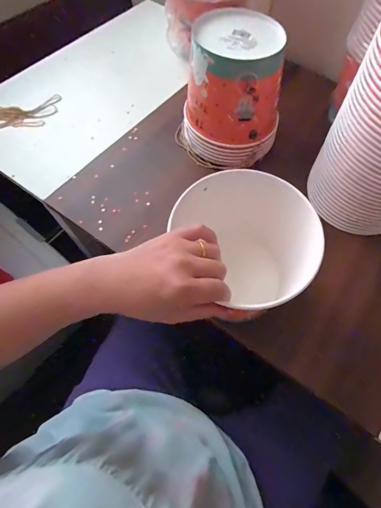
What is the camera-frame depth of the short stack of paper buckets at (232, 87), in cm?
48.5
